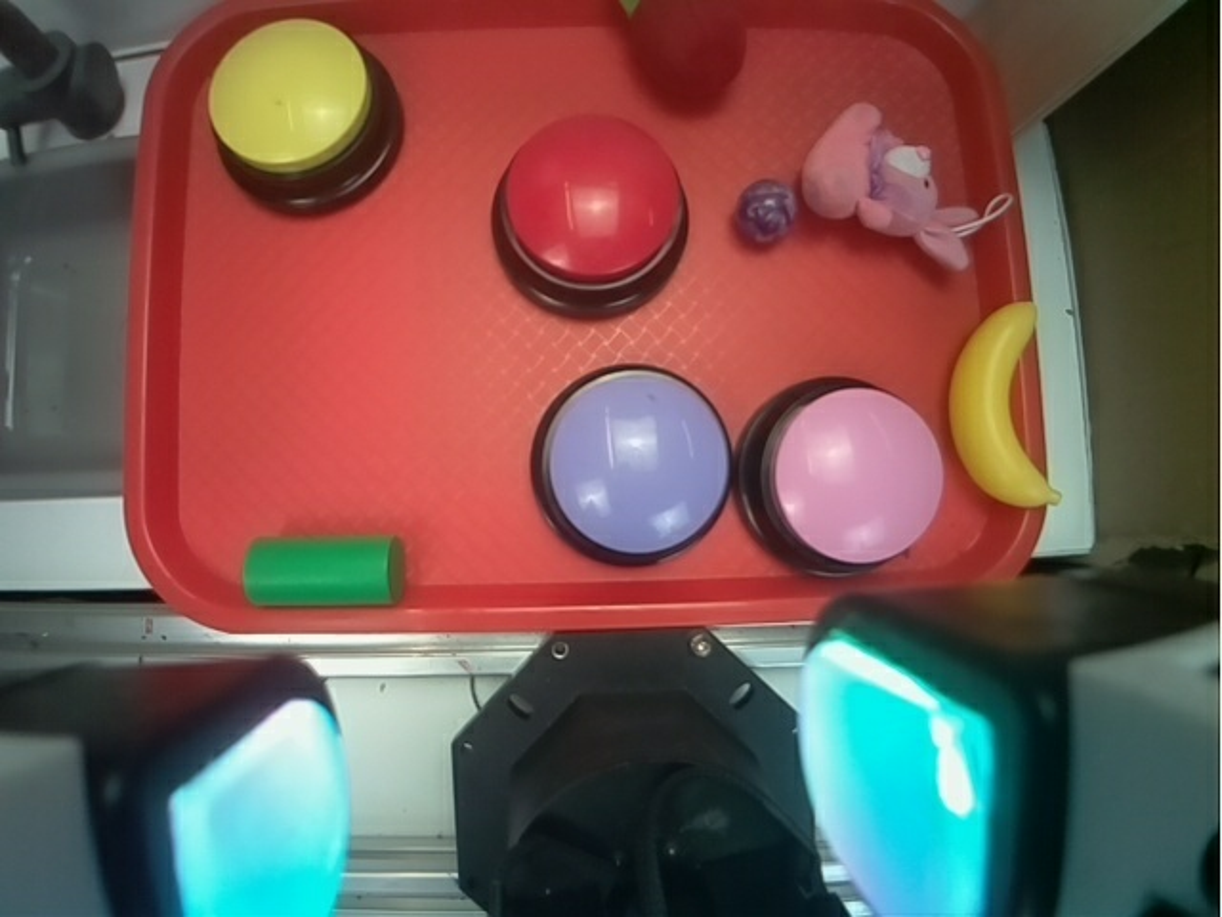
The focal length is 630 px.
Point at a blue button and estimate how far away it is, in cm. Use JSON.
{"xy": [632, 463], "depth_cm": 24.7}
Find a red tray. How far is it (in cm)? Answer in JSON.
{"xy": [380, 381], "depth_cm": 28.6}
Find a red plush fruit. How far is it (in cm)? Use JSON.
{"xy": [690, 44], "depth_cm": 25.8}
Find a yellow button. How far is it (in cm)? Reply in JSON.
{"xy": [287, 90], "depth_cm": 26.3}
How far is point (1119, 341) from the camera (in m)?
0.28
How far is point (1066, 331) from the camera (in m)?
0.30
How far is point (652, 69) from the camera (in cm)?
28.0
